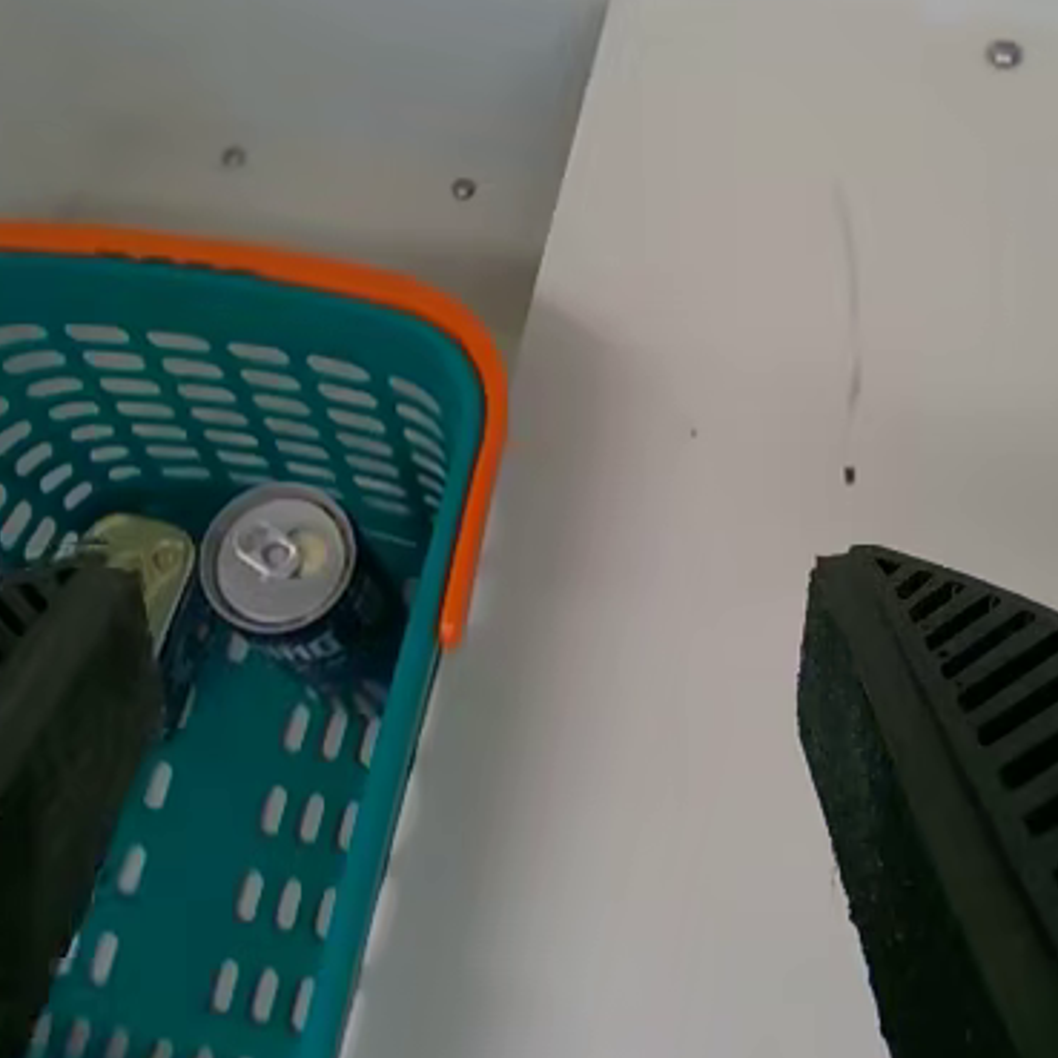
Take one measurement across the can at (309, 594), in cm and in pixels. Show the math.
Physical size ≈ 4.8 cm
Edges: (258, 646), (359, 544)
Apparent size = √((359 - 258)² + (646 - 544)²) = 144 px
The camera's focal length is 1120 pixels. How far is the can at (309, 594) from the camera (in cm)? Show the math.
Distance = focal length · physical size / apparent size = 1120 · 4.8 / 144 = 37.3 cm
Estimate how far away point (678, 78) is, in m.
0.47
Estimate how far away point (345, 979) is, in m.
0.29
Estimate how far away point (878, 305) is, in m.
0.43
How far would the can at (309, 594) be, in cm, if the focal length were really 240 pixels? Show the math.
Distance = focal length · physical size / apparent size = 240 · 4.8 / 144 = 8.0 cm
